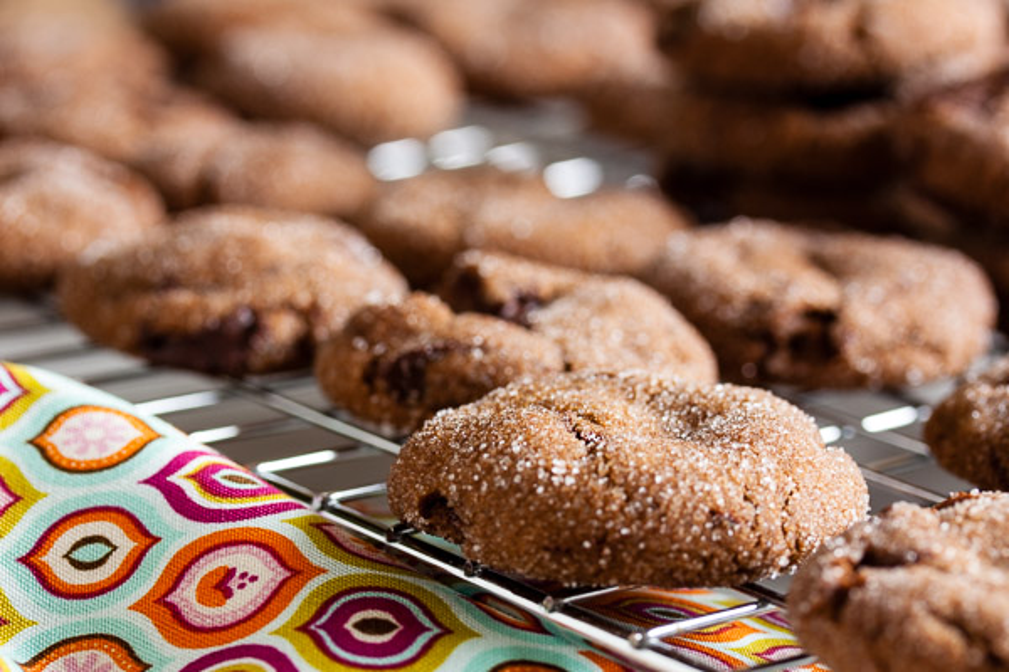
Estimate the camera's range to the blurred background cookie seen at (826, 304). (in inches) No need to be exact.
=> Around 16 in
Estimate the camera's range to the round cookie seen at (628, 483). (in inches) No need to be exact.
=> Around 12 in
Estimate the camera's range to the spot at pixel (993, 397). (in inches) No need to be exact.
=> Around 13 in
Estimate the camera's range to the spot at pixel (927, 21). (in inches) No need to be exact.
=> Around 18 in
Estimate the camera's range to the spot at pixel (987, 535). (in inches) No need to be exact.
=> Around 11 in
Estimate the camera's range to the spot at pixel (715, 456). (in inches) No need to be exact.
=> Around 12 in
